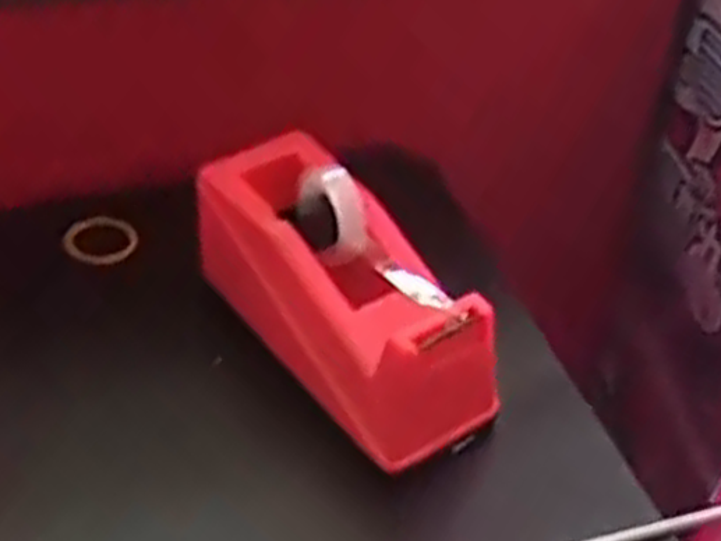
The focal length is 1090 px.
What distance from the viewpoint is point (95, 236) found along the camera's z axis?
0.55 metres

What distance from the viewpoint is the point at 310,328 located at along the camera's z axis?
0.45 metres

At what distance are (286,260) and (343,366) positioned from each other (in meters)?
0.05

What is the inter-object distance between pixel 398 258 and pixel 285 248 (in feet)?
0.16

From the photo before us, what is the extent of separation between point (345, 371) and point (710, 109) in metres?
0.33

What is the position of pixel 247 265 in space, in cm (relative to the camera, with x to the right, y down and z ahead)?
(-4.9, -0.2, 47.1)

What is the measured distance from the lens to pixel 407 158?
569 millimetres

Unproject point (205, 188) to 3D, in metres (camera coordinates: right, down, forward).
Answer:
(-0.068, -0.036, 0.479)

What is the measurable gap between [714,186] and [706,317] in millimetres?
77

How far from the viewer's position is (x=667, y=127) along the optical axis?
0.69 m

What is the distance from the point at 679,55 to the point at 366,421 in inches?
13.71

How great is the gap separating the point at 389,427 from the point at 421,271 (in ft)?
0.22

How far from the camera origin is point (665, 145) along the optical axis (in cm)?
69.7

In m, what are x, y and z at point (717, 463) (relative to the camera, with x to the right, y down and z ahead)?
(0.214, 0.116, 0.657)

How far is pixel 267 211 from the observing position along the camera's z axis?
18.18 inches

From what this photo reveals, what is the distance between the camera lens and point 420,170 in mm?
572

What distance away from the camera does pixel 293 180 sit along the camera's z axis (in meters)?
0.49

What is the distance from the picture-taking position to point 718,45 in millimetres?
630

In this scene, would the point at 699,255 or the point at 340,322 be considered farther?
the point at 699,255
